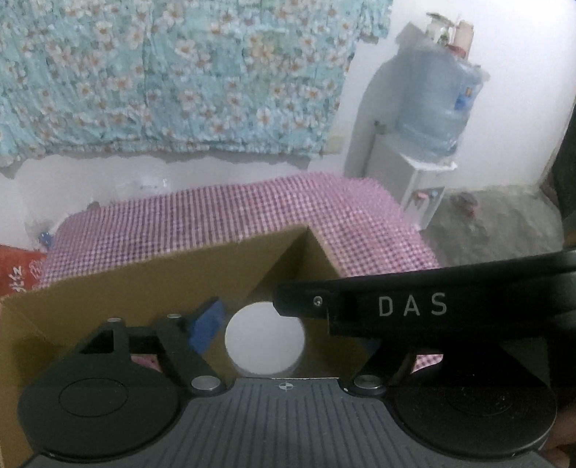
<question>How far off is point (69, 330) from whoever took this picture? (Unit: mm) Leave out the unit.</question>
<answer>196</answer>
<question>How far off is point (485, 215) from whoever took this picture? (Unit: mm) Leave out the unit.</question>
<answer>1255</answer>
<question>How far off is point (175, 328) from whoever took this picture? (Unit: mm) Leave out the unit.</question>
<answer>92</answer>
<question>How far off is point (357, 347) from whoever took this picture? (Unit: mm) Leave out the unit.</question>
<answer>181</answer>
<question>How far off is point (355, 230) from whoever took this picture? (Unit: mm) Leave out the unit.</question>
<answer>382</answer>
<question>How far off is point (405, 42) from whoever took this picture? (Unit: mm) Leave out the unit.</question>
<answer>703</answer>
